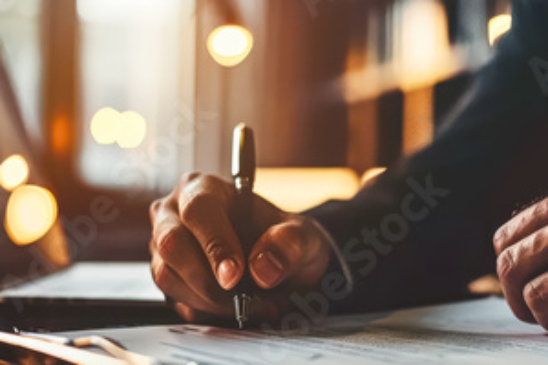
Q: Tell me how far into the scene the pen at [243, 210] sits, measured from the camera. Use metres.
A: 0.584 m.
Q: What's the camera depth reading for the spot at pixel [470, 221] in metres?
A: 0.859 m.
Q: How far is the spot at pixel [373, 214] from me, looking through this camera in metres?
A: 0.767 m.
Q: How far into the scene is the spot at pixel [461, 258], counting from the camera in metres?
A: 0.820 m.
